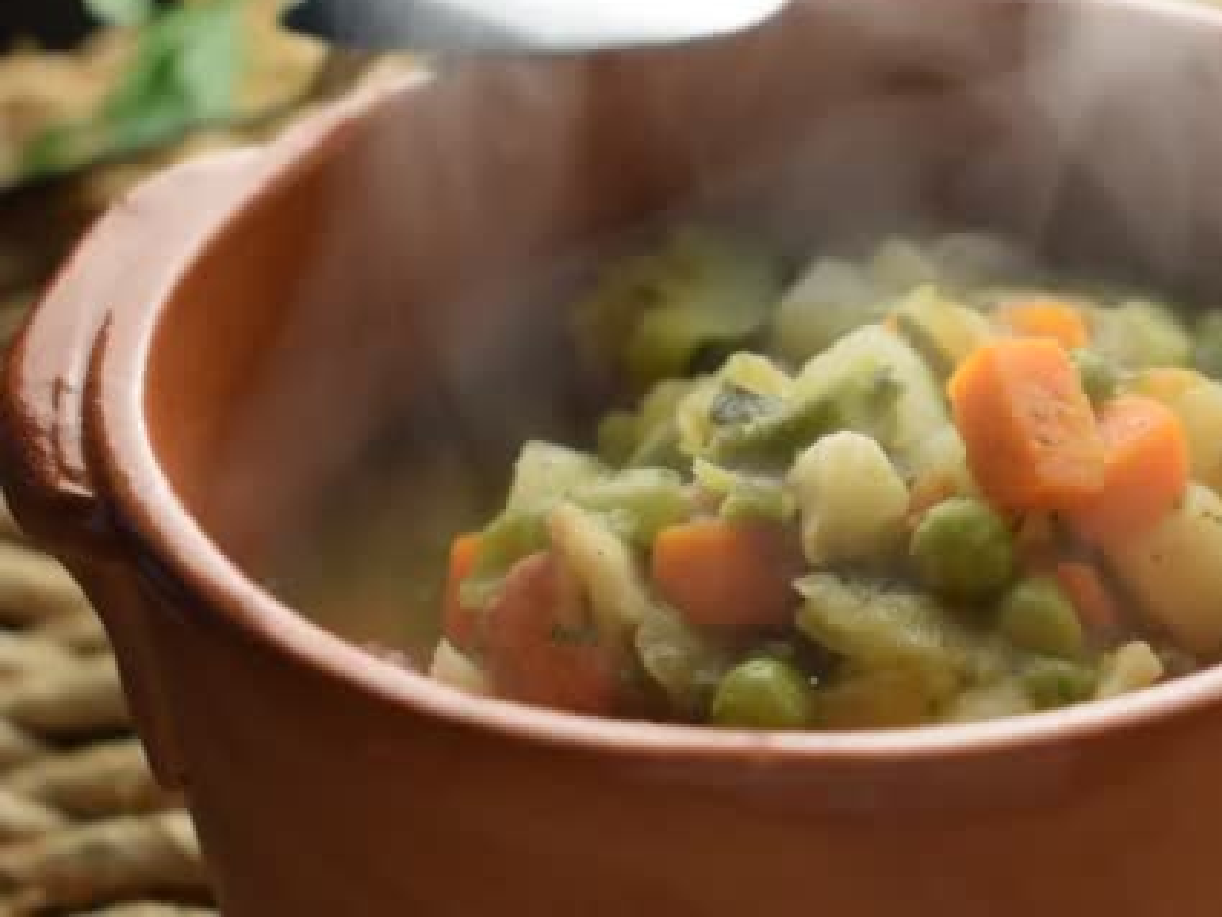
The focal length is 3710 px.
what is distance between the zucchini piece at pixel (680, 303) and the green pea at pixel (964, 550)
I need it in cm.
8.2
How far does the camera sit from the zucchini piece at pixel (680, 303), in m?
0.378
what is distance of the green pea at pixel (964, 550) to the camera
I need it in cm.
30.4
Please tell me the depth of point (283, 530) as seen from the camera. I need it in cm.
36.5
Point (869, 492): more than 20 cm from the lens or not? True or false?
true
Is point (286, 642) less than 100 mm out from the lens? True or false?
false
